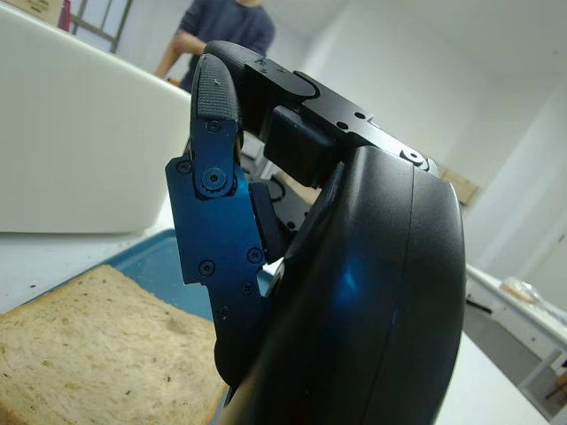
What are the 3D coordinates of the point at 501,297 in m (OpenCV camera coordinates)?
(1.171, 0.460, 1.367)

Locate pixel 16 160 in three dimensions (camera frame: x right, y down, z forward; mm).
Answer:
(-187, -35, 188)

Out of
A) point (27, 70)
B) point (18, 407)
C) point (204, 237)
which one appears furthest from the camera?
point (27, 70)

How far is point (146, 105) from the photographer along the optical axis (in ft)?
0.757

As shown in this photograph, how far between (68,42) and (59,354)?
19.5 centimetres

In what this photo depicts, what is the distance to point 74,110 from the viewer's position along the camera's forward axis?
7.75 inches

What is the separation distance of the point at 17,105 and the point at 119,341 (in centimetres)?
16.8

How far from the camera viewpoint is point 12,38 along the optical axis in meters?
0.154

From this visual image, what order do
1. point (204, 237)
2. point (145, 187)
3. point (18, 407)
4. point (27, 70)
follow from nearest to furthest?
point (204, 237) → point (18, 407) → point (27, 70) → point (145, 187)

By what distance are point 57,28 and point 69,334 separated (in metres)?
0.196

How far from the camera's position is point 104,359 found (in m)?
0.151

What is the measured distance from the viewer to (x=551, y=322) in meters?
1.204

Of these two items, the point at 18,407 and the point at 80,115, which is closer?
the point at 18,407

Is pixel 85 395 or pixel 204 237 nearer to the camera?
pixel 204 237

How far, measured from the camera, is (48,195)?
0.215 metres

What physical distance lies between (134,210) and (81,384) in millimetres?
176

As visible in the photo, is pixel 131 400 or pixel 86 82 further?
pixel 86 82

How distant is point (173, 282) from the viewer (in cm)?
25.9

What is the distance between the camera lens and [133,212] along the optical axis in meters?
0.279

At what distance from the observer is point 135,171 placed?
0.842ft

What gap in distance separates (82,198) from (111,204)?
25 millimetres

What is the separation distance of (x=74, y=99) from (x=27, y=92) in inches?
1.07

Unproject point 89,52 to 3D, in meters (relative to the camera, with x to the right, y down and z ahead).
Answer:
(-0.131, -0.110, 0.185)
